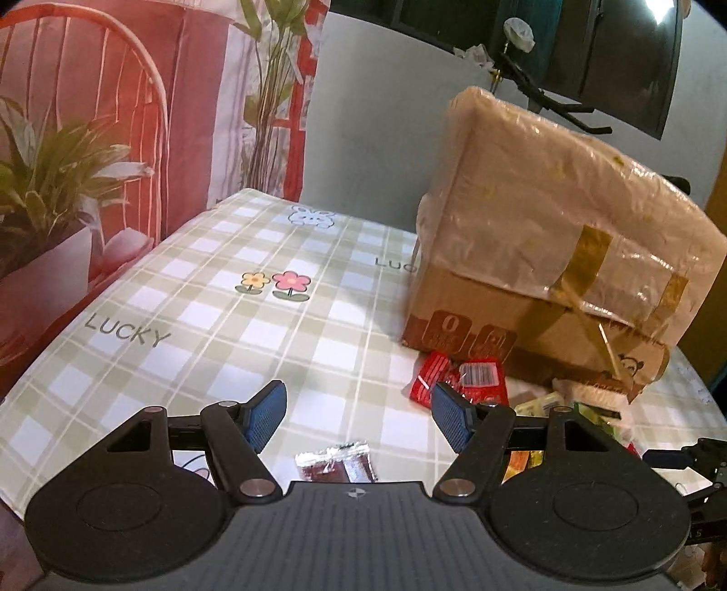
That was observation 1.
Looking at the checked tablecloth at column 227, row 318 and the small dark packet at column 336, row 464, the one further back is the checked tablecloth.
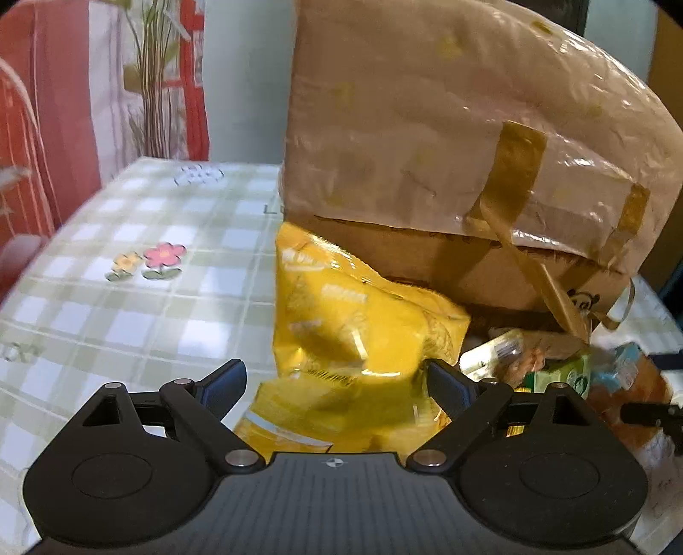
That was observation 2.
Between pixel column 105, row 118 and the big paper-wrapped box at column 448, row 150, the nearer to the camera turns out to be the big paper-wrapped box at column 448, row 150.
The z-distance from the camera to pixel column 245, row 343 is 21 centimetres.
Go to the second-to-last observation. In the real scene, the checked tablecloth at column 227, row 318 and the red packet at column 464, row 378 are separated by 21 centimetres, point to point.
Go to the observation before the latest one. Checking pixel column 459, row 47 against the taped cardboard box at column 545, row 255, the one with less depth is the taped cardboard box at column 545, row 255.
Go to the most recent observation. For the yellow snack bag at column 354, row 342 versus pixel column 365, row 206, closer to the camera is the yellow snack bag at column 354, row 342.
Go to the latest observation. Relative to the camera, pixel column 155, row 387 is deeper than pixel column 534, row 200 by 3 centimetres.
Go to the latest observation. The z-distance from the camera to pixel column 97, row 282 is 23 centimetres.
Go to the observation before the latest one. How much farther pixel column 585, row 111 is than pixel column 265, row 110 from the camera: 21 centimetres.
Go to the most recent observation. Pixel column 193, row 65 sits 53 centimetres from the camera.
